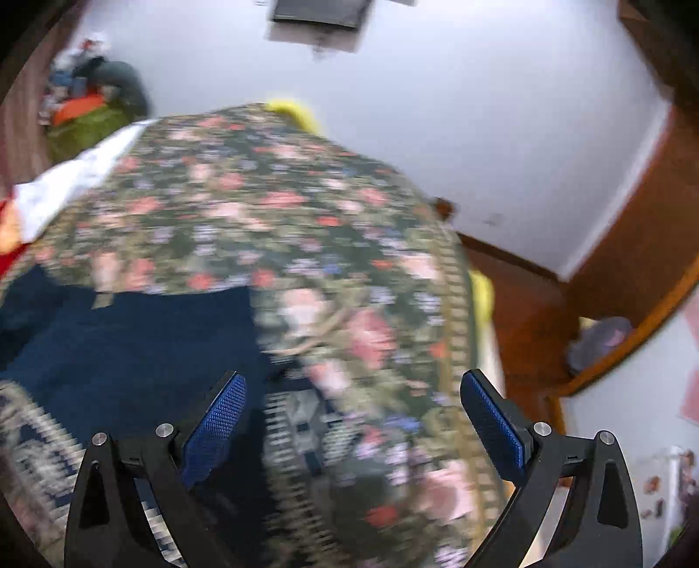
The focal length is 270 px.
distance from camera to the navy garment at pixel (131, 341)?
Approximately 17.9 centimetres.

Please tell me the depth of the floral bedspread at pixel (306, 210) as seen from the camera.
I'd say 33.9 centimetres.

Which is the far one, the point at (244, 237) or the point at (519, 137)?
The point at (519, 137), I'd say.

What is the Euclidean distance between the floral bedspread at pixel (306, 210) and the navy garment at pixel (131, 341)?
approx 26.1 centimetres

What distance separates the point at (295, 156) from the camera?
Estimated at 48.1 centimetres.

